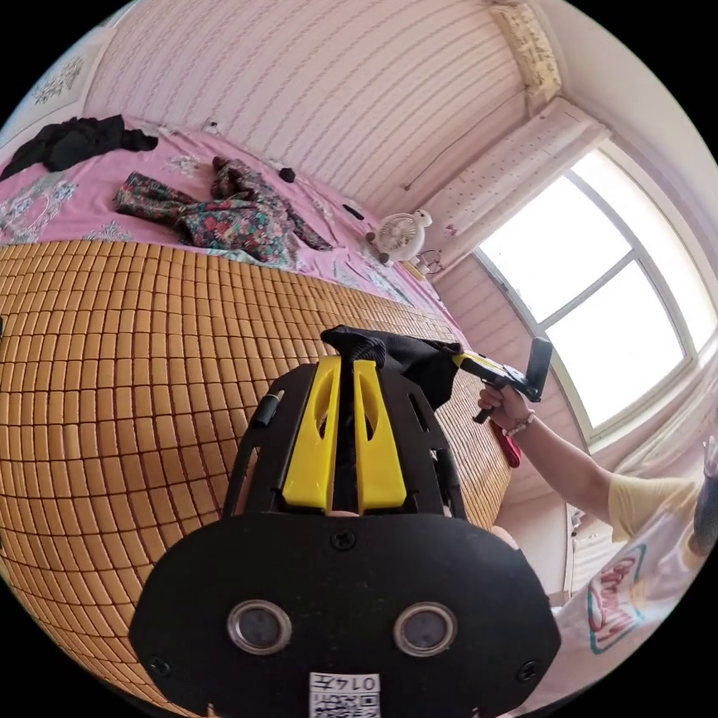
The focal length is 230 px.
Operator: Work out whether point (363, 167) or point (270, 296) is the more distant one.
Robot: point (363, 167)
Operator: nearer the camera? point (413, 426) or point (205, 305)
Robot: point (413, 426)
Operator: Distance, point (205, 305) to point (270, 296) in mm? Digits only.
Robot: 142
